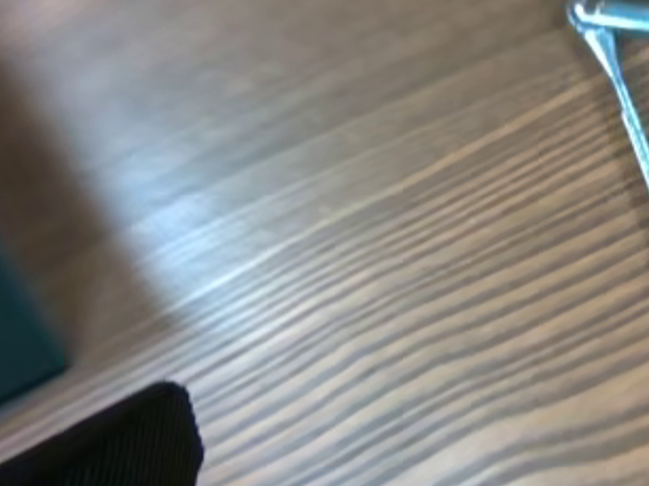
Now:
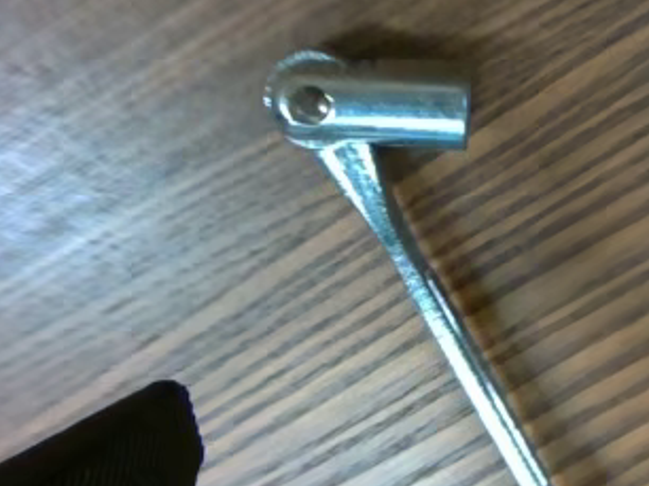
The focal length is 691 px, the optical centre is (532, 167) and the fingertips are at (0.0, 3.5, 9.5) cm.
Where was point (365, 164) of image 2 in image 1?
[611, 42]
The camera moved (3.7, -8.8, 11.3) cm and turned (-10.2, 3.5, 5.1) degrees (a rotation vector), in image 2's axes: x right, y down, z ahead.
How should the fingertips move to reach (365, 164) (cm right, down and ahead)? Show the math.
Same point in image 1: (611, 42)
Lens distortion: small
Corrected for the turn = (611, 42) rotated by (10.2, -3.5, -5.1) degrees = (554, -95)
Shift in y = -95 - 164 = -259 px
Pixels from centre = -95 - 167 = -262 px
Depth = (focal length * move down - pixels from centre * move ahead) / shift = (691 * (-8.8) - (-262) * 11.3) / (-259) = (-6080.8 - (-2960.6)) / (-259) = -3120.2 / (-259) = 12.0 cm
Right of the camera = (x - centre x) * depth / focal length = (365 - 532) * 12.0 / 691 = -2.9 cm
Down from the camera = (y - centre y) * depth / focal length = (164 - 167) * 12.0 / 691 = -0.1 cm
From the fingertips = (right, down, depth) - fingertips = (-2.9, -0.1, 12.0) - (0.0, 3.5, 9.5) = (-2.9, -3.6, 2.5) cm
Between the fingers? no
